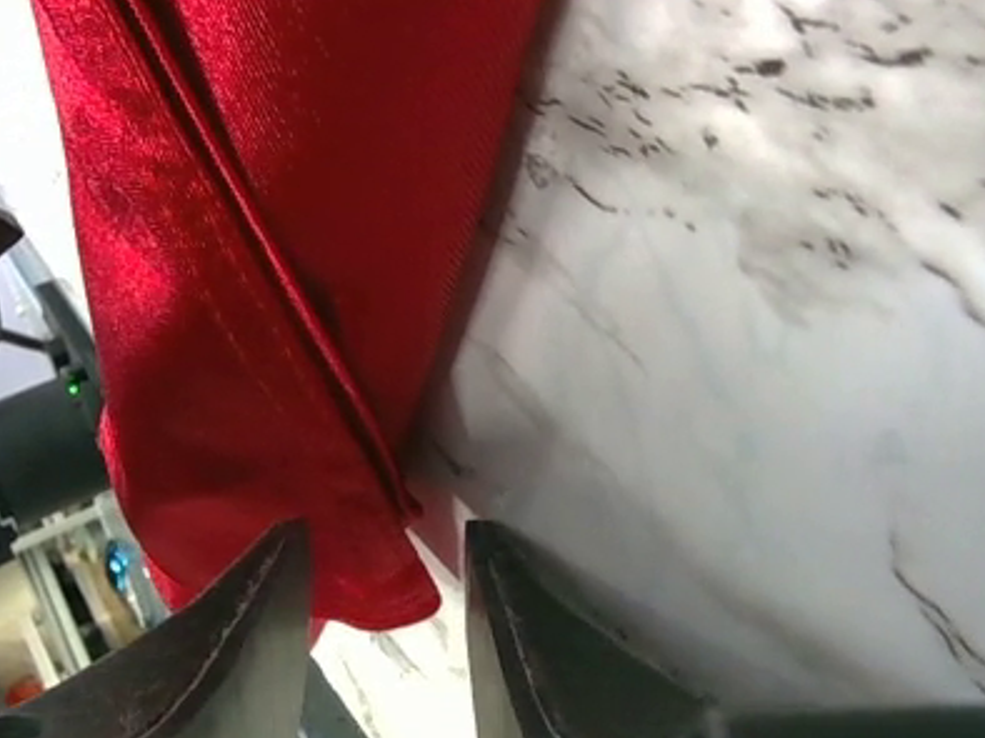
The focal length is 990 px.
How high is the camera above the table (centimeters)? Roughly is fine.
It's 6 centimetres up.
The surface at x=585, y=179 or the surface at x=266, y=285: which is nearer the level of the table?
The surface at x=585, y=179 is lower.
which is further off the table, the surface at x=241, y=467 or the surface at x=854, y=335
The surface at x=241, y=467 is higher.
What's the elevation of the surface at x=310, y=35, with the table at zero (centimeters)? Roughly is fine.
Its height is 2 centimetres.
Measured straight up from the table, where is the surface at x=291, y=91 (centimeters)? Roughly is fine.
It's 2 centimetres up.
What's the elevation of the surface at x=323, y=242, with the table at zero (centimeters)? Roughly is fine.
It's 2 centimetres up.
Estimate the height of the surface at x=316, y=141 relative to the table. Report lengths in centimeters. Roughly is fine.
Its height is 2 centimetres.
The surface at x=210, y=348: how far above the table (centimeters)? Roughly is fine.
Its height is 3 centimetres.
